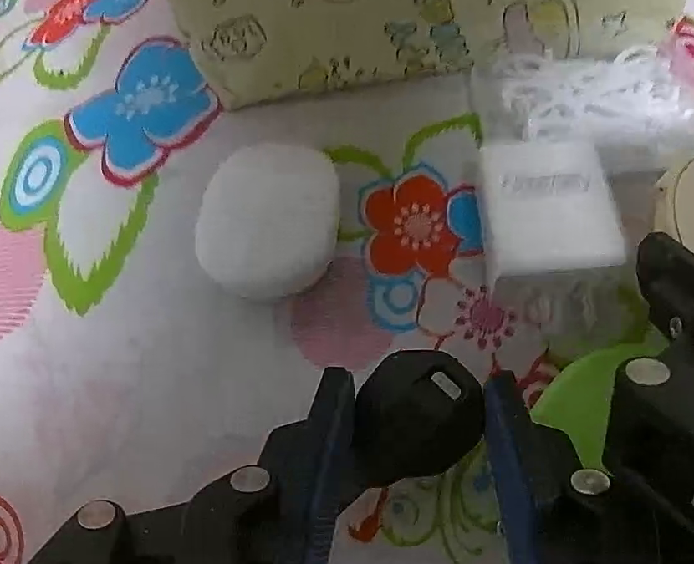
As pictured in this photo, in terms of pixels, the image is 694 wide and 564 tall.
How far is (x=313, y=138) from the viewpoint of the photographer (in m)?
0.188

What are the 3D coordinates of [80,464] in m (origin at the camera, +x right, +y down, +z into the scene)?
(-0.092, 0.062, 0.151)

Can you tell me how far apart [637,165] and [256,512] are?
15.9 centimetres

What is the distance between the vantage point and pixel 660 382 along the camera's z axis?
65 mm

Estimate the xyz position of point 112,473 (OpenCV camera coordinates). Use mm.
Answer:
(-79, 63, 149)

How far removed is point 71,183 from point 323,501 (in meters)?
0.189

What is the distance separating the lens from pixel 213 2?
0.147 meters

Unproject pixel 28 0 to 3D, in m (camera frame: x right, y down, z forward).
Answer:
(-0.260, -0.210, 0.301)

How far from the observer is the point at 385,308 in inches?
6.20

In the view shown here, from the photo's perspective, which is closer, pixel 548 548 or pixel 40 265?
pixel 548 548

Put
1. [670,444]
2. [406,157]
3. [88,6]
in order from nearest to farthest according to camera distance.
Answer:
[670,444] < [406,157] < [88,6]

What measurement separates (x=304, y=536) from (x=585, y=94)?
0.165 meters

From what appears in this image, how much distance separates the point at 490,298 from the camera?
153 millimetres

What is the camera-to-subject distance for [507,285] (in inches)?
5.25

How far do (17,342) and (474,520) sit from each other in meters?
0.177

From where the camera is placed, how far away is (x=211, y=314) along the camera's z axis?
0.544 ft

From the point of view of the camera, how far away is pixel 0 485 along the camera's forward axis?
15.2cm

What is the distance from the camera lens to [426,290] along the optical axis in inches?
6.21

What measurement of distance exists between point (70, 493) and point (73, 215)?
0.363 feet

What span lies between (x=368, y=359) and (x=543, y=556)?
0.095m

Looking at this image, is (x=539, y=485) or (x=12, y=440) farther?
(x=12, y=440)

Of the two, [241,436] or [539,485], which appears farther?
[241,436]

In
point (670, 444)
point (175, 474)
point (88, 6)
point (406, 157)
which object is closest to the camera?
point (670, 444)
